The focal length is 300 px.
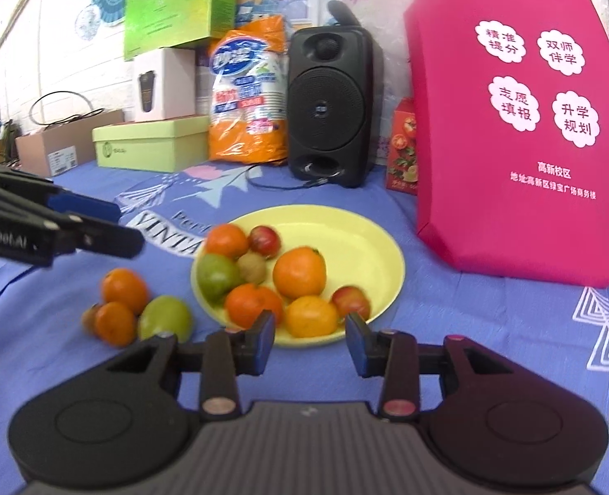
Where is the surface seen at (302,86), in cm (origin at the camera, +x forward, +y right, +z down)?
(37.9, -0.3, -22.0)

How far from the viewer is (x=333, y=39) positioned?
0.338 meters

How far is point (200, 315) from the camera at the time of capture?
0.226m

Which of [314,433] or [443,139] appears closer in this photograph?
[314,433]

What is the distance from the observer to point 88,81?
66.5 cm

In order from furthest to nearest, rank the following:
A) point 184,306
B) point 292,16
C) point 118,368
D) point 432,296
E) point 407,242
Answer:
point 292,16, point 407,242, point 432,296, point 184,306, point 118,368

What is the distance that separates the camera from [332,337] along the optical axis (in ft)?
0.631

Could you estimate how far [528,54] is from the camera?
0.791 ft

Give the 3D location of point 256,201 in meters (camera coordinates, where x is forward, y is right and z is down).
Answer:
(0.389, -0.061, -0.059)

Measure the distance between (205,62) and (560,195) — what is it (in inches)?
25.61

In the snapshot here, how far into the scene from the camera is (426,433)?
0.048 meters

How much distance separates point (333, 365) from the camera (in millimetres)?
190

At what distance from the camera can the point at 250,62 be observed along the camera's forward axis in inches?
17.43

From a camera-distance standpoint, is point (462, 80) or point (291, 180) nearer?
point (462, 80)

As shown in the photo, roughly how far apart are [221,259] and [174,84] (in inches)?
18.02

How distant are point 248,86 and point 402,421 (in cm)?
51.7

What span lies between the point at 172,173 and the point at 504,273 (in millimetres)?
499

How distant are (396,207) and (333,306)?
0.636ft

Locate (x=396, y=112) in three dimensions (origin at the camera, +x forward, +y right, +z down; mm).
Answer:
(359, 119, -174)

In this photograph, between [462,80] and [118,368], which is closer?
[118,368]

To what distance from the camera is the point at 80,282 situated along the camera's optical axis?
0.246m

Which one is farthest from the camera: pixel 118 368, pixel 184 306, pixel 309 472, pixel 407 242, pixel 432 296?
pixel 407 242

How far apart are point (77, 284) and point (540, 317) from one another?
0.436m
